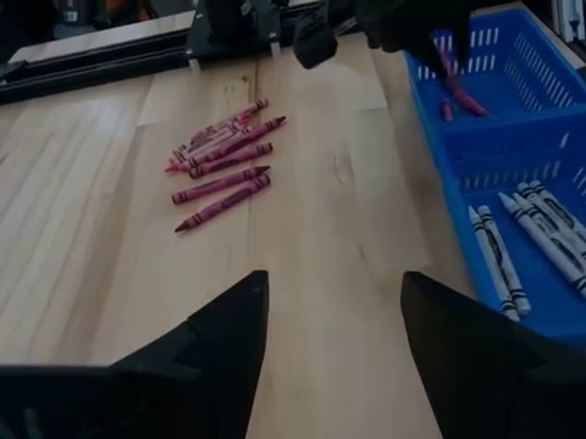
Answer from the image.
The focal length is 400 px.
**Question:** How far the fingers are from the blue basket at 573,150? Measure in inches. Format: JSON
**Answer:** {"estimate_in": 10.0}

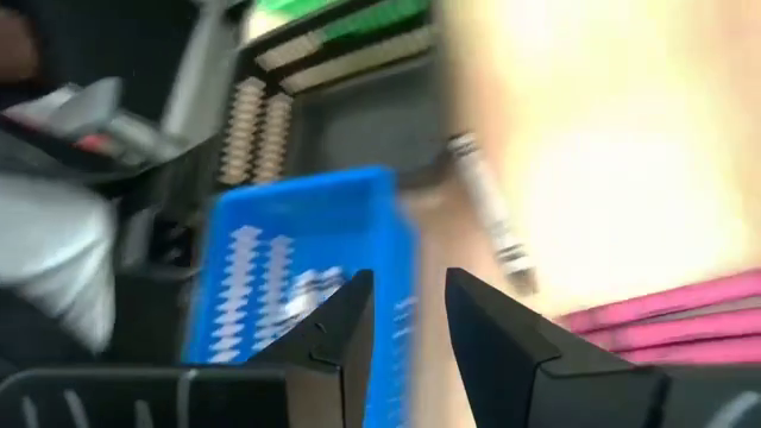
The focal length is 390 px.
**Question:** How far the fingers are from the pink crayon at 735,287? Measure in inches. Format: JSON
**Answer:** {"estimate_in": 4.6}

